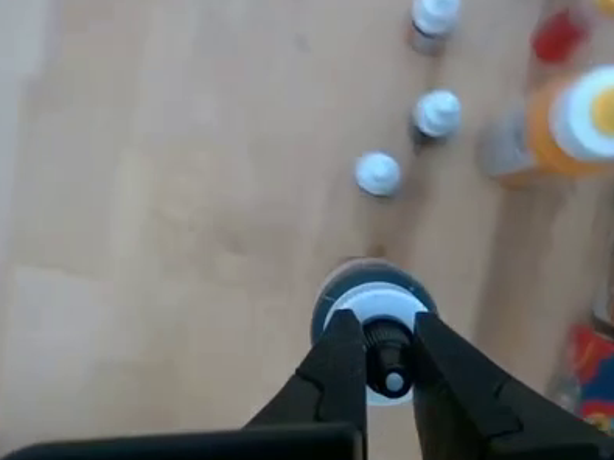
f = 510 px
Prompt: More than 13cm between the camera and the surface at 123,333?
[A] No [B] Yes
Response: B

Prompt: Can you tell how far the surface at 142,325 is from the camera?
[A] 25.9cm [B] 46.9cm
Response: A

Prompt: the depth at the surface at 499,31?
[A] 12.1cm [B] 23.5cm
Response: B

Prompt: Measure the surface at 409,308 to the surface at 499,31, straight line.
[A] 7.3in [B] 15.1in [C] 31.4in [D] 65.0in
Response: A

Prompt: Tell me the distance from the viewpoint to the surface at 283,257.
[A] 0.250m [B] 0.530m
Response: A

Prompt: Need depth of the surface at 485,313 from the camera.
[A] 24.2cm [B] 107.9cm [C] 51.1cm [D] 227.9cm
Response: A

